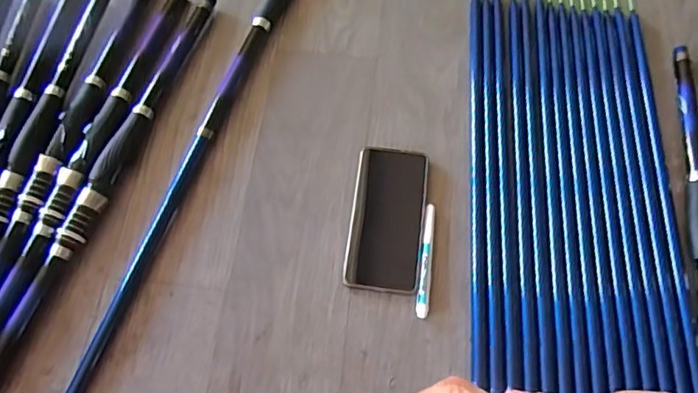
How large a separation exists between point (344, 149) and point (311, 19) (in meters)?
0.20

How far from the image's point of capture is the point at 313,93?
682 mm

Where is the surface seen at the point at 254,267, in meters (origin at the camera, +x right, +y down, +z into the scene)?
(-0.097, 0.073, 0.585)

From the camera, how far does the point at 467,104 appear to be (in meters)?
0.67

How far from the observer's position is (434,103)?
67.4 centimetres

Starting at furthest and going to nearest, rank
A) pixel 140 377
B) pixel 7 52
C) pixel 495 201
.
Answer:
pixel 7 52, pixel 495 201, pixel 140 377

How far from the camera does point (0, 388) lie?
20.47 inches

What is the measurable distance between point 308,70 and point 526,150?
0.905 ft

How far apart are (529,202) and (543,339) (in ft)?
0.48

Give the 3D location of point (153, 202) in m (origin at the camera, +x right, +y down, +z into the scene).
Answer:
(-0.210, 0.007, 0.610)

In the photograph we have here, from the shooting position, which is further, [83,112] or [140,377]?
[83,112]

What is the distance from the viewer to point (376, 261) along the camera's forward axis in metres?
0.58

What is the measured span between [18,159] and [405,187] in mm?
415

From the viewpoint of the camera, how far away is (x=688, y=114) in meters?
0.66

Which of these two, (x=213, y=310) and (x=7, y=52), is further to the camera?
(x=7, y=52)

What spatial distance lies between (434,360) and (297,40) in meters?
0.42

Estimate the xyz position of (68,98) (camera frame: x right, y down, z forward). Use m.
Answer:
(-0.320, -0.111, 0.649)

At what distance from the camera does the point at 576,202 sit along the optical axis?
60.9 cm

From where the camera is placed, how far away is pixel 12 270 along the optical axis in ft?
1.83

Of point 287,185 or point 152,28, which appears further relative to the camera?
point 152,28

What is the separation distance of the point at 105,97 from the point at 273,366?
0.36 metres

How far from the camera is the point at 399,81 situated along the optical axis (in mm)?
687

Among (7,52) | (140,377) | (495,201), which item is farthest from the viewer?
(7,52)
